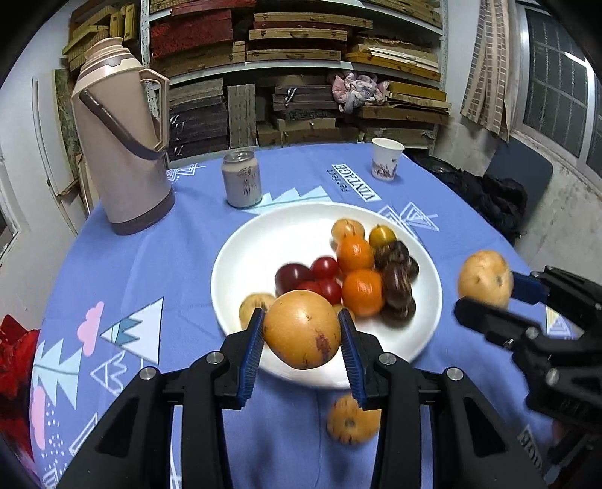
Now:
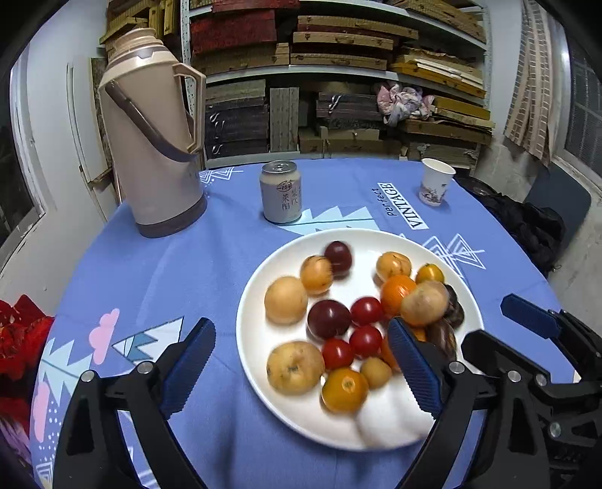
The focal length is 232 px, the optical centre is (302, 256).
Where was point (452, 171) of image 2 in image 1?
[401, 147]
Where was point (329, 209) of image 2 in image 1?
[287, 191]
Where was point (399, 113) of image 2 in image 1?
[354, 100]
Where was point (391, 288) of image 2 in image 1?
[345, 247]
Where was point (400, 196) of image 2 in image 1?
[354, 174]
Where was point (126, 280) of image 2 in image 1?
[107, 275]
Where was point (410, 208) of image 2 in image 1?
[363, 183]
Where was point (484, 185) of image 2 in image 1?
[443, 163]
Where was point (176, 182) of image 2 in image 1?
[146, 179]
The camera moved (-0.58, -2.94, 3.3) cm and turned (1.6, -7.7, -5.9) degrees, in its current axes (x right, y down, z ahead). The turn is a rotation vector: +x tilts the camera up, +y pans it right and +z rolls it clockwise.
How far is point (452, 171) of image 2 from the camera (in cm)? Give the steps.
Same point in image 1: (401, 147)
Lens distortion: too large to triangulate
Depth by eye ≈ 37.4 cm
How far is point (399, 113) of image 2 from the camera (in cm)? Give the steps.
Same point in image 1: (354, 100)
Lens distortion: too large to triangulate
Depth by eye ≈ 99.7 cm
